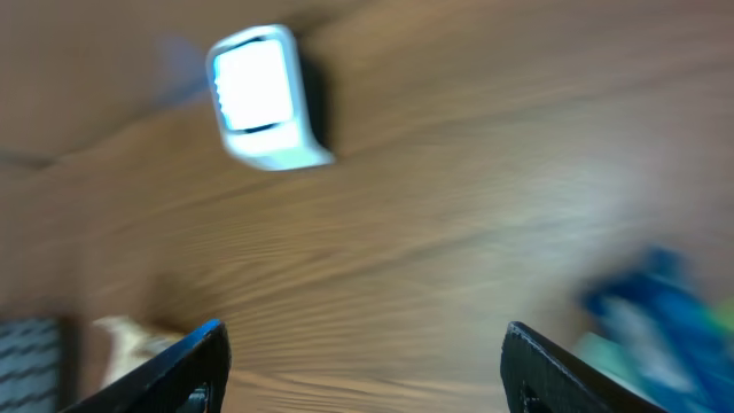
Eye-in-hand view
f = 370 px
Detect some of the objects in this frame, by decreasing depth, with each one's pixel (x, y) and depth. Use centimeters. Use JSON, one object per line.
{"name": "white device with screen", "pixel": [257, 87], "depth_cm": 35.2}
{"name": "blue plastic package", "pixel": [678, 351], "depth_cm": 23.1}

